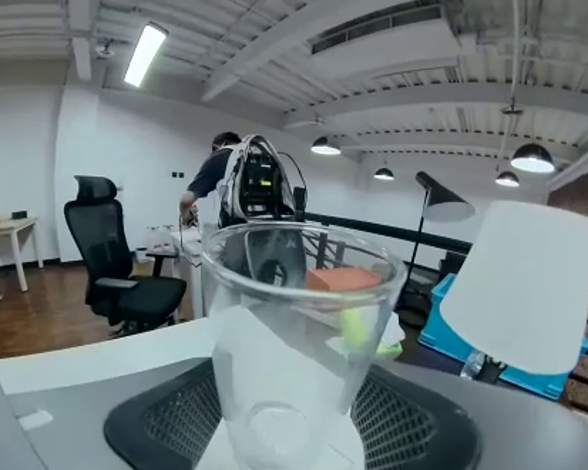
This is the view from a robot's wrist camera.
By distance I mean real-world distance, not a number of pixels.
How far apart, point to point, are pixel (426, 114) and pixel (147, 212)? approximately 16.8 feet
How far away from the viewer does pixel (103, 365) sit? approximately 0.9 feet
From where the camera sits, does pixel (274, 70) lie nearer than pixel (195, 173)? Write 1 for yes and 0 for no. 1
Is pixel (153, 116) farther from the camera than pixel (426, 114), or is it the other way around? pixel (426, 114)
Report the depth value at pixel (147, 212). approximately 10.1 feet
